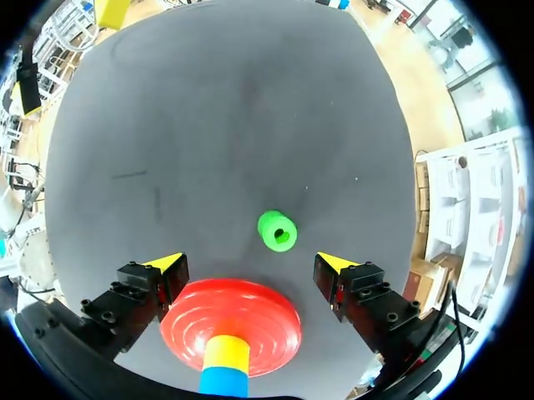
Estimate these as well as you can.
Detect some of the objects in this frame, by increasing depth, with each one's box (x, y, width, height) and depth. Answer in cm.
green cylinder: [258, 210, 39, 42], 12.3 cm
red round stacking base: [160, 278, 141, 100], 14.2 cm

